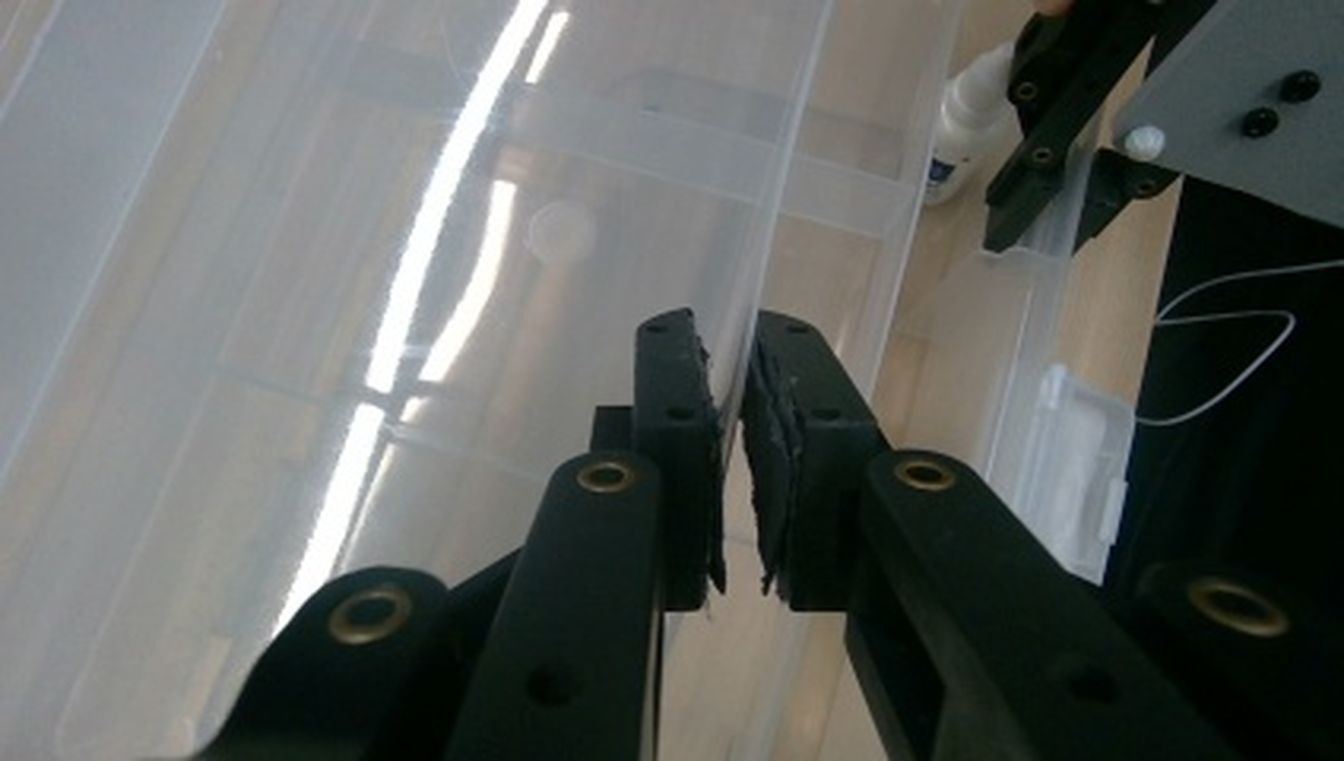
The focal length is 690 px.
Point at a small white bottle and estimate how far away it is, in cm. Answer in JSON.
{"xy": [971, 112], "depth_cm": 23.9}
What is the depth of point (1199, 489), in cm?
29.2
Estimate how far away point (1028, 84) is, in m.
0.18
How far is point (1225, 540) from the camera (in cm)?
27.9
